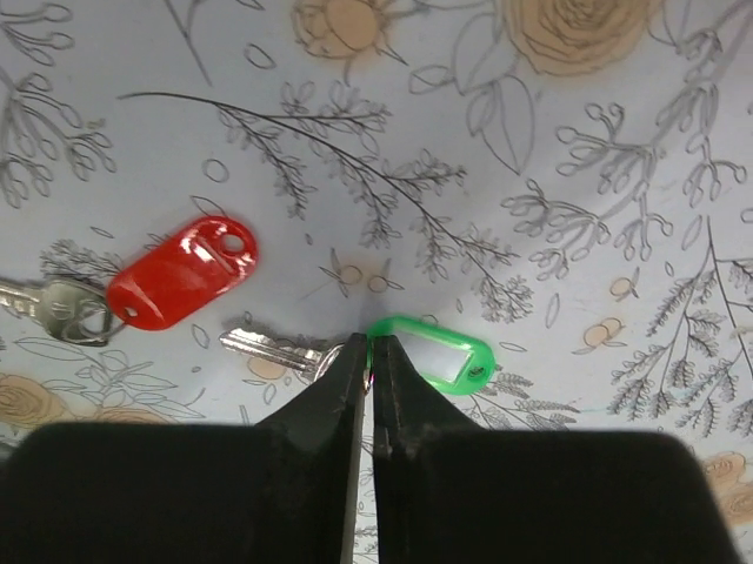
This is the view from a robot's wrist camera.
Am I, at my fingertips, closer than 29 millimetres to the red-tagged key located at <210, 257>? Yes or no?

no

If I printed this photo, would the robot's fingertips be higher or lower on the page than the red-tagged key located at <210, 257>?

lower

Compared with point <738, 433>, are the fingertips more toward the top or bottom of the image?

top

